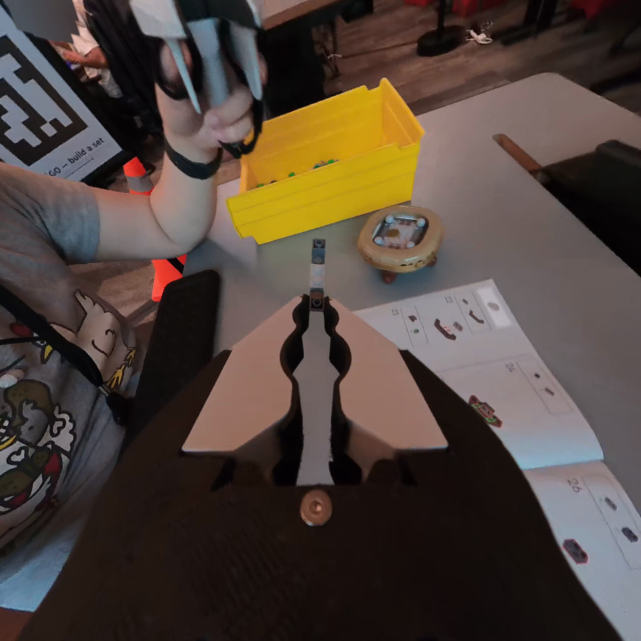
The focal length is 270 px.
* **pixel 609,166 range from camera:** 0.308 m
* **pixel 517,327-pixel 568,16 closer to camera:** pixel 517,327
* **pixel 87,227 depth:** 0.387 m
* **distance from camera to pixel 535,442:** 0.225 m
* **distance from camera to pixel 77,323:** 0.350 m
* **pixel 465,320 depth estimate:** 0.303 m
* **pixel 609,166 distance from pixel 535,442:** 0.328 m
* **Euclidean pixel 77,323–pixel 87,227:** 0.143 m
